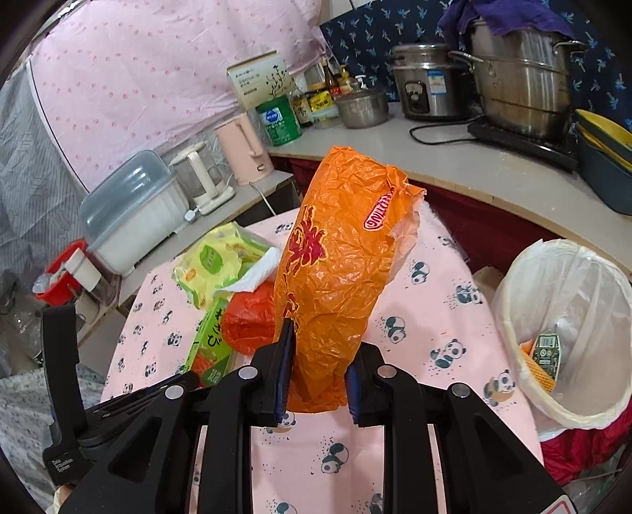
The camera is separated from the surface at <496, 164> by 352 mm.
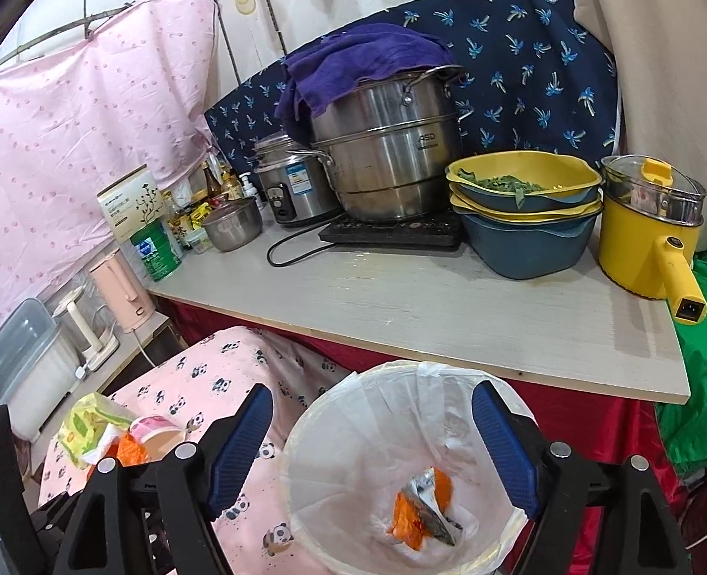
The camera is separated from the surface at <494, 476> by 301 mm.
